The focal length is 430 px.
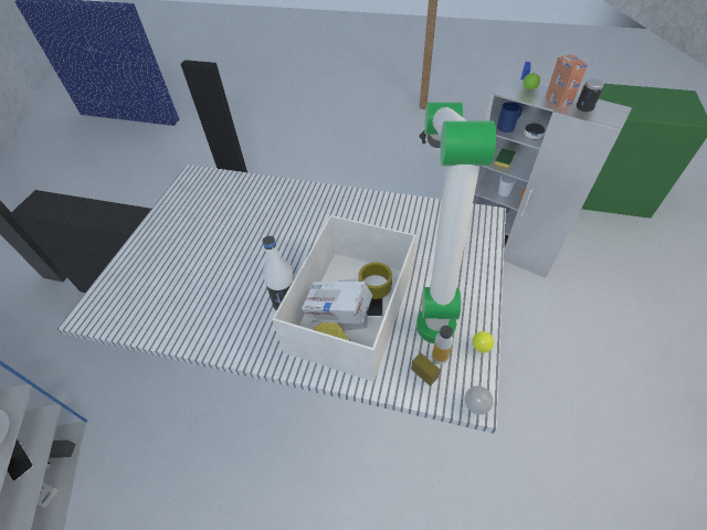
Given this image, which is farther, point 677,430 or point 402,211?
point 677,430

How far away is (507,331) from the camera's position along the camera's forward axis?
2152 mm

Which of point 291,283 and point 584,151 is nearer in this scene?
point 291,283

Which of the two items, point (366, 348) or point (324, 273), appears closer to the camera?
point (366, 348)

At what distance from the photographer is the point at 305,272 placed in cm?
116.4

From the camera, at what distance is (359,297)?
109.1cm

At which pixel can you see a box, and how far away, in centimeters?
(425, 369), 106.6 centimeters

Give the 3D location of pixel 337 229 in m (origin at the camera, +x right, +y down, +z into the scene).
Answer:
(-0.048, -0.108, 1.288)

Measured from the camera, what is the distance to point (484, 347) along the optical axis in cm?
110.8

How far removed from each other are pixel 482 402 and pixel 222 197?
44.79 inches

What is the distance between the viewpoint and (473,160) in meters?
0.788

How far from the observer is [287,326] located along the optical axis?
103.4cm

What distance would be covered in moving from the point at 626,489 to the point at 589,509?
0.182m

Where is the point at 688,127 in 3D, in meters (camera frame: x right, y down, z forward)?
(1.688, -0.692, 2.153)

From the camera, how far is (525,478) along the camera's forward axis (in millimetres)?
1724

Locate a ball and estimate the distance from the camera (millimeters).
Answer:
(478,400), 1000 millimeters

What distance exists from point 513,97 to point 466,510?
1.687m

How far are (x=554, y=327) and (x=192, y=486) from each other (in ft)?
5.964

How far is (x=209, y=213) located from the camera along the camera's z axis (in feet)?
5.030

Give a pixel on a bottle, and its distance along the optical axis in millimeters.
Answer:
(276, 273), 1079 millimeters
